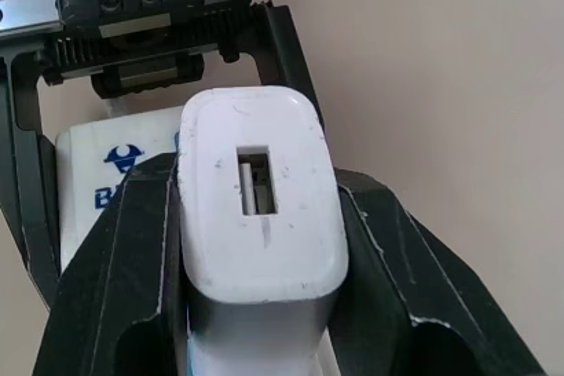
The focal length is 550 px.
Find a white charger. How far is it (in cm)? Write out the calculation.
Pixel: (262, 221)
Edge pixels: (183, 248), (344, 236)
Apparent size = √((344 − 183)² + (248 − 236)²) = 161 px
Real size ≈ 2.2 cm
Distance = focal length × real size / apparent size = 550 × 2.2 / 161 = 7.5 cm
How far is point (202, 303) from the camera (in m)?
0.072
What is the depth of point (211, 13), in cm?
15.6
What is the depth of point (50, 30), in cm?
14.3
